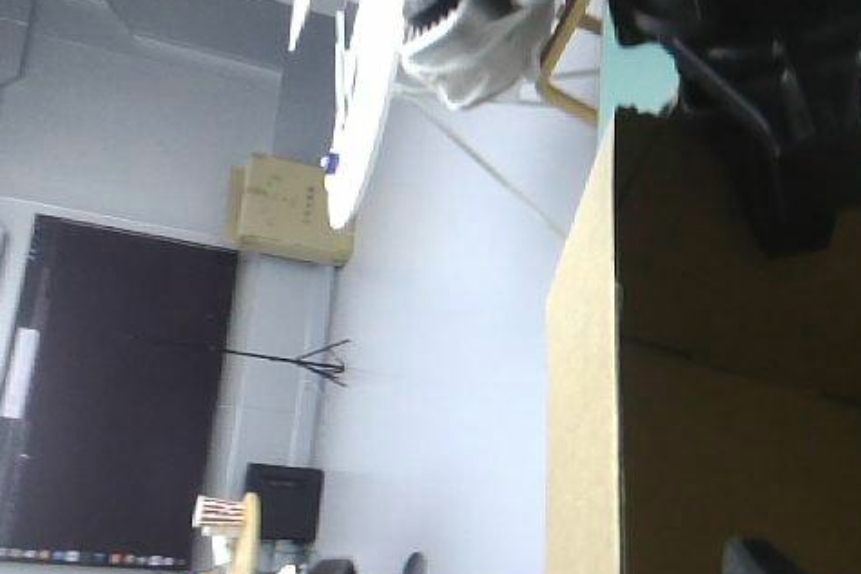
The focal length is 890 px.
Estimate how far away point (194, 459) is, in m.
5.90
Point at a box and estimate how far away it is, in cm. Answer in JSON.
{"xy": [276, 209], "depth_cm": 630.9}
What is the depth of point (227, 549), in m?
3.91
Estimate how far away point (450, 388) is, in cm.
403.2
